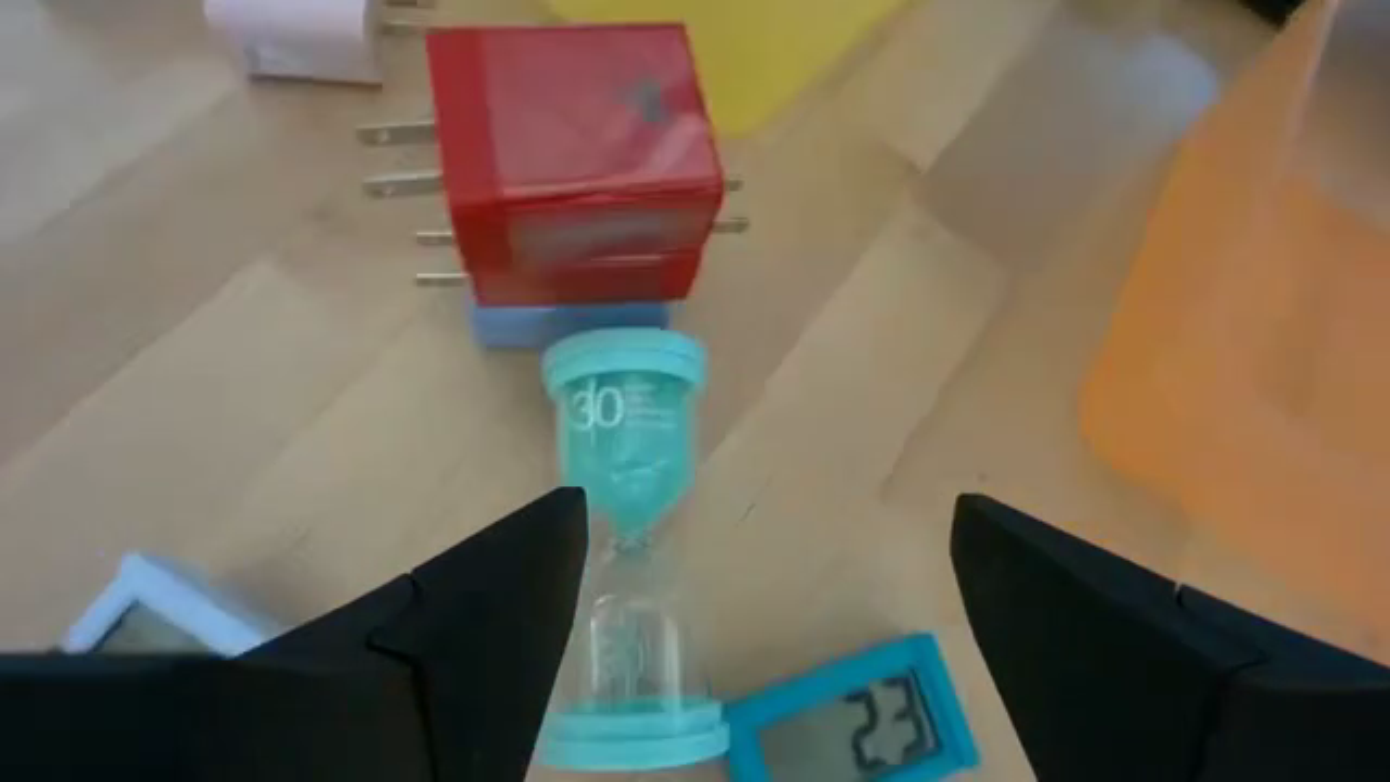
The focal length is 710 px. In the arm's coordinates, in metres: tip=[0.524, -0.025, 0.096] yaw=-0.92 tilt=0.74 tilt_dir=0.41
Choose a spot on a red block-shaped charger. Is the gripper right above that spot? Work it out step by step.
Red block-shaped charger: pixel (576, 133)
Spot straight below the gripper: (668, 584)
Offset right in the picture ≈ -0.034 m
Offset up in the picture ≈ 0.080 m
Picture right, in the arm's axes = (cos(yaw), sin(yaw)) = (cos(-0.92), sin(-0.92)) = (0.606, -0.796)
Picture up, in the arm's axes = (-sin(yaw), cos(yaw)) = (0.796, 0.606)
Move = offset right · picture right + offset up · picture up = -0.034 · (0.606, -0.796) + 0.080 · (0.796, 0.606) = (0.043, 0.076) m
Target = tip + move = (0.524, -0.025) + (0.043, 0.076) = (0.567, 0.051) m
Distance to move = √(0.043² + 0.076²) = 0.087 m
Lined up (within 0.02 m)? 0.087 ≥ 0.02, so no
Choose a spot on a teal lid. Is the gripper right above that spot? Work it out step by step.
Teal lid: pixel (600, 350)
Spot straight below the gripper: (668, 584)
Offset right in the picture ≈ -0.024 m
Offset up in the picture ≈ 0.047 m
Picture right, in the arm's axes = (cos(yaw), sin(yaw)) = (cos(-0.92), sin(-0.92)) = (0.606, -0.796)
Picture up, in the arm's axes = (-sin(yaw), cos(yaw)) = (0.796, 0.606)
Move = offset right · picture right + offset up · picture up = -0.024 · (0.606, -0.796) + 0.047 · (0.796, 0.606) = (0.023, 0.048) m
Target = tip + move = (0.524, -0.025) + (0.023, 0.048) = (0.547, 0.023) m
Distance to move = √(0.023² + 0.048²) = 0.053 m
Lined up (within 0.02 m)? 0.053 ≥ 0.02, so no
